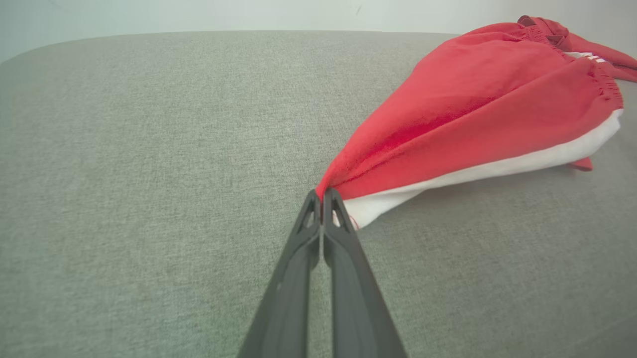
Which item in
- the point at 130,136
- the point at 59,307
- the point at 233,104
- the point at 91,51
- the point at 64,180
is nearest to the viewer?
the point at 59,307

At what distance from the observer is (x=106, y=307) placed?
0.377ft

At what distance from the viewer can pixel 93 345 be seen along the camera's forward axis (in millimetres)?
106

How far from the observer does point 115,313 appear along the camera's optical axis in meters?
0.114

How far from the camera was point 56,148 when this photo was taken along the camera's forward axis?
0.167 metres

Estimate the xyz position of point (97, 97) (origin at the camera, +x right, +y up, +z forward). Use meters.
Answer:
(-0.195, 0.081, 0.207)

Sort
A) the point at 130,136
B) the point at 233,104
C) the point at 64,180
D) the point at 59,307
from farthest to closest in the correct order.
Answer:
the point at 233,104, the point at 130,136, the point at 64,180, the point at 59,307

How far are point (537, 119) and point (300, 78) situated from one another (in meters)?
0.203

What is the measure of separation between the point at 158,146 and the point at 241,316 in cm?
13.4

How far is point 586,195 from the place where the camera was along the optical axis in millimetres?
187

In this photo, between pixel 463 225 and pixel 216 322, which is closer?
pixel 216 322

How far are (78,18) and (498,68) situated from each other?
2.302 feet

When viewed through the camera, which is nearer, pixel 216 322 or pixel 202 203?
pixel 216 322

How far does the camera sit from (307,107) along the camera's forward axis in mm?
215

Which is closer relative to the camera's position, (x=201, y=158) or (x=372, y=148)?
(x=372, y=148)

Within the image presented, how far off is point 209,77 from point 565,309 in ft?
1.075

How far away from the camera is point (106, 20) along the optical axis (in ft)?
1.481

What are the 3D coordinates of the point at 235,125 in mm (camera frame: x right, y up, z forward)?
(-66, 51, 193)

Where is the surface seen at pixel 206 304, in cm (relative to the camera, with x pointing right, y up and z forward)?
(-5.6, -5.9, 12.1)

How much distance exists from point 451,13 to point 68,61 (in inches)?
30.07

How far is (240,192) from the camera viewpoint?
0.522 feet

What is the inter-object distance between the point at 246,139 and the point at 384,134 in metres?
0.103

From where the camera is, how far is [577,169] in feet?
0.665
